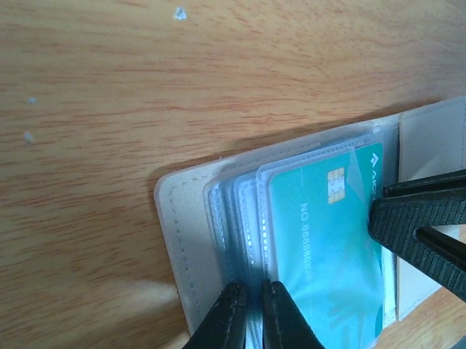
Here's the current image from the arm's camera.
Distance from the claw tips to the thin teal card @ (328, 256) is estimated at 0.03 m.
